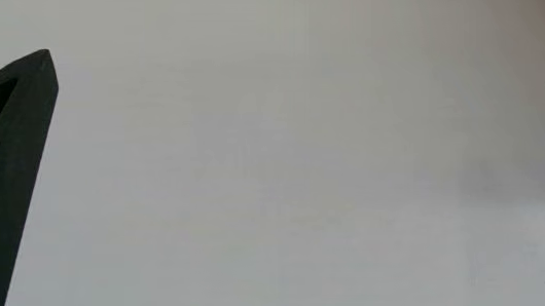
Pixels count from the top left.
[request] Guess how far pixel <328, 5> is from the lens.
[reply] 411 millimetres
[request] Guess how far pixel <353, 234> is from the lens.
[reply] 311 millimetres
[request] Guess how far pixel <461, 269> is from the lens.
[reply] 297 millimetres
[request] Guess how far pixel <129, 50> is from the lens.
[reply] 394 millimetres
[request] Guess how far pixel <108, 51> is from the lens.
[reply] 394 millimetres
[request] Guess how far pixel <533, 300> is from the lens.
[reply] 286 millimetres
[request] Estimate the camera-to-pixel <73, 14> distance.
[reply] 417 millimetres
